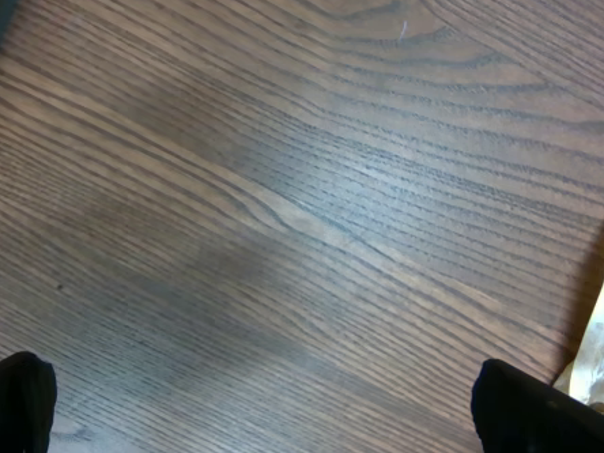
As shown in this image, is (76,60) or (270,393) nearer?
(76,60)

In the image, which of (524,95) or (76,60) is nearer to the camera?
(76,60)

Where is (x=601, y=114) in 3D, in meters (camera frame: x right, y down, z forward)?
(0.166, -0.062, 0.260)

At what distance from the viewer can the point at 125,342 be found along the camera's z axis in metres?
0.23

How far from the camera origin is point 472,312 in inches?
10.17

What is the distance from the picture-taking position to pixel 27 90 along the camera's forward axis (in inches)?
8.51

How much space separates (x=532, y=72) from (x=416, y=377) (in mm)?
181

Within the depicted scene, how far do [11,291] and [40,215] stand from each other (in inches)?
1.74

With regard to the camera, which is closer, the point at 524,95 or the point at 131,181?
the point at 131,181

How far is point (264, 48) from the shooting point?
232mm

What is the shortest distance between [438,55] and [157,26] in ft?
0.50

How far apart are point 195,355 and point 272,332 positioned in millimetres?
44

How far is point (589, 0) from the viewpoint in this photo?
0.26 meters

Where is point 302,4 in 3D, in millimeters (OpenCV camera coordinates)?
(0, -118, 233)

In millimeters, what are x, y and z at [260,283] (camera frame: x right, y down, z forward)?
(-23, 31, 241)

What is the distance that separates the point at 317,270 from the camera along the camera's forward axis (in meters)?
0.24

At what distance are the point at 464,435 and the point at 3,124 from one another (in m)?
0.31

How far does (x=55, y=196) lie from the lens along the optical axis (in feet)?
0.73

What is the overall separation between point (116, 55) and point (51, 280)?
12.5cm

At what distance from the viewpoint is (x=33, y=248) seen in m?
0.22

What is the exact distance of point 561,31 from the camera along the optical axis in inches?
9.99
